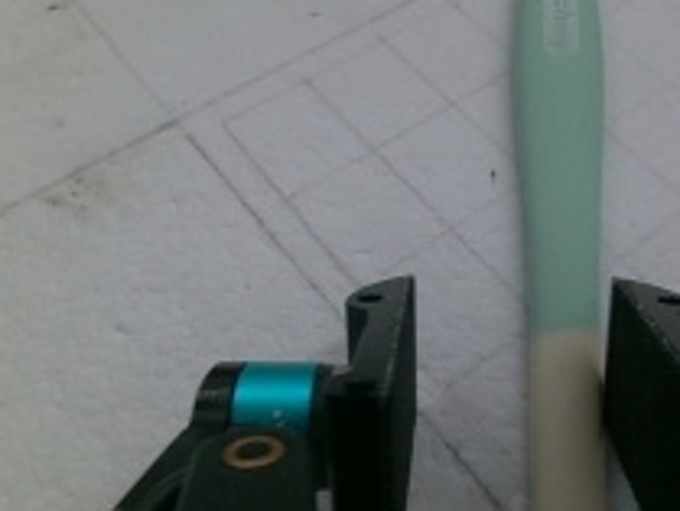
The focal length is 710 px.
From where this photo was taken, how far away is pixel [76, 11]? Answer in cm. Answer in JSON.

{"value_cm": 17.0}

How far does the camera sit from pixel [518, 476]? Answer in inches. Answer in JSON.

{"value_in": 4.0}

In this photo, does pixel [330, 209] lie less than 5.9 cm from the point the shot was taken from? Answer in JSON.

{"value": false}

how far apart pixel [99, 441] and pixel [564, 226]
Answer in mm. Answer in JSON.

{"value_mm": 83}

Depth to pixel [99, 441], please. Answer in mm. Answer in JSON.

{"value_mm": 112}

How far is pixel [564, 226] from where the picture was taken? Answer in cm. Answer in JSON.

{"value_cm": 12.1}

